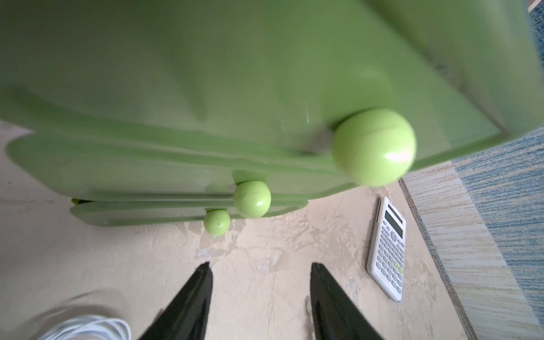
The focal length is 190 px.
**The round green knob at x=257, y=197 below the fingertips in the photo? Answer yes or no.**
No

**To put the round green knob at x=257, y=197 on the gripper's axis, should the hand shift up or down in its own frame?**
Up

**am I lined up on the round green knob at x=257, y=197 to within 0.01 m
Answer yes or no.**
No

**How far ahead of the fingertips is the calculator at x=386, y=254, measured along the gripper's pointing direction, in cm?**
17 cm

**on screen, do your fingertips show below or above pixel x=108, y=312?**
Above

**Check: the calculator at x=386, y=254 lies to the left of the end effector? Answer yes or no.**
No

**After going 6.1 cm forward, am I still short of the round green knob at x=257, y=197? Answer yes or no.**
No

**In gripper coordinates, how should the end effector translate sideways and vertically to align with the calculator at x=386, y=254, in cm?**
22 cm right, then 19 cm down

